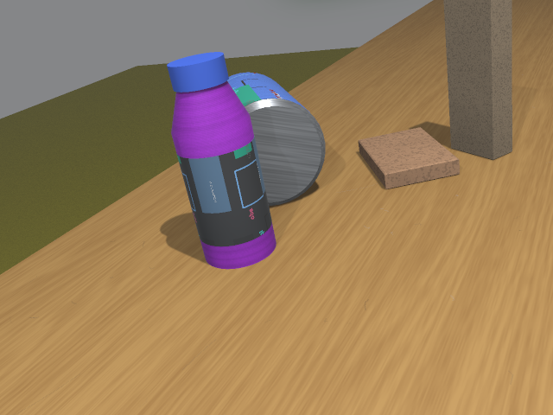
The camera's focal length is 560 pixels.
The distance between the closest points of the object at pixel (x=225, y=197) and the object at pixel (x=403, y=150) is 8.7 cm.
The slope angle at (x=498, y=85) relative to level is 90 deg.
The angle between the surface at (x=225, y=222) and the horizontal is 90 deg.
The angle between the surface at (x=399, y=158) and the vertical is 90 deg.
